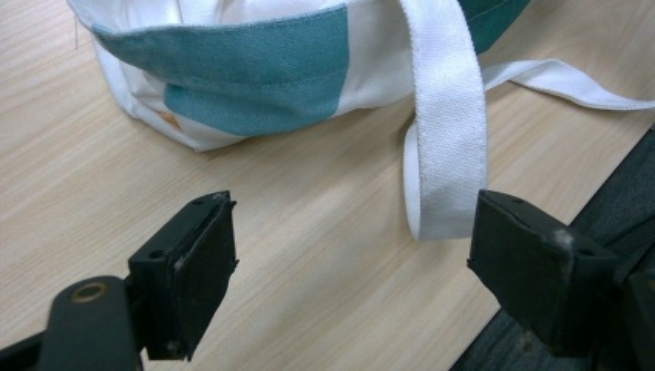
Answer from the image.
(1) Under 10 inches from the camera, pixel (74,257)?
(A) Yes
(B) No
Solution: (A) Yes
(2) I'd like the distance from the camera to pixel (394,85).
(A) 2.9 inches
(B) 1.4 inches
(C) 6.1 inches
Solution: (C) 6.1 inches
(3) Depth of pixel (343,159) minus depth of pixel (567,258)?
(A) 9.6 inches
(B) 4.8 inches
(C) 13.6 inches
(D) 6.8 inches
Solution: (B) 4.8 inches
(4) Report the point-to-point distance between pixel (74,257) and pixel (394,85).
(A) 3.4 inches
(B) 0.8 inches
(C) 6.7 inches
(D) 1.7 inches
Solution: (C) 6.7 inches
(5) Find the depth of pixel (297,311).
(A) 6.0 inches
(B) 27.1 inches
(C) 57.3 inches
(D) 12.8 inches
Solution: (A) 6.0 inches
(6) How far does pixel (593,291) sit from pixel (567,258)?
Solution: 0.3 inches
